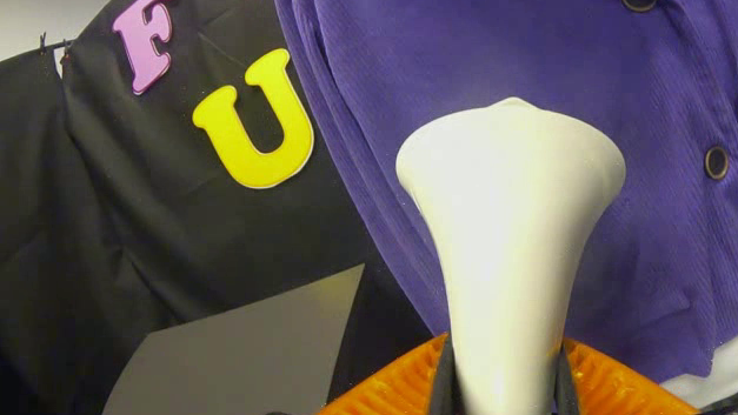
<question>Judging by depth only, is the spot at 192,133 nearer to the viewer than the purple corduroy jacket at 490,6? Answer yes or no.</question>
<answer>No.</answer>
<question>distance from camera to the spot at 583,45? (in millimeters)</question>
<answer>175 millimeters.</answer>
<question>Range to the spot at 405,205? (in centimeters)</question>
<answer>26 centimeters.</answer>
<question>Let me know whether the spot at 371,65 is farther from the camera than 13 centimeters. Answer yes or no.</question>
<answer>Yes.</answer>
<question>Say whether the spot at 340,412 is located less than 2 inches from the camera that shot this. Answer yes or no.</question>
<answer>No.</answer>
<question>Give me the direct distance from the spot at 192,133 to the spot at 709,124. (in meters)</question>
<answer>1.03 meters.</answer>
